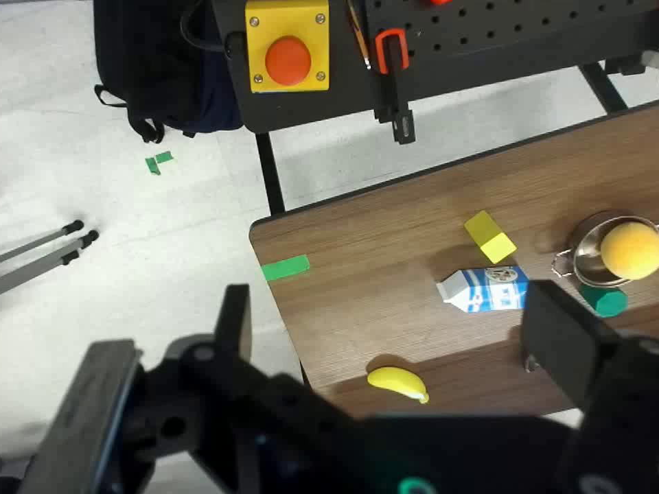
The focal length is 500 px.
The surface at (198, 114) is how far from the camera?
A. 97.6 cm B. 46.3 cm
A
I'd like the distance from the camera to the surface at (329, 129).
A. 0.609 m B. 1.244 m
B
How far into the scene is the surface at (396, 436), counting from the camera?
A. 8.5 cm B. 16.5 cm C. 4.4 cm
A
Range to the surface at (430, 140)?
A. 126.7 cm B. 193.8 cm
A
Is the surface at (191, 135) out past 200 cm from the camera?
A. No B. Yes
A
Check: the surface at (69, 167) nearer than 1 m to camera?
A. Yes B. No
B
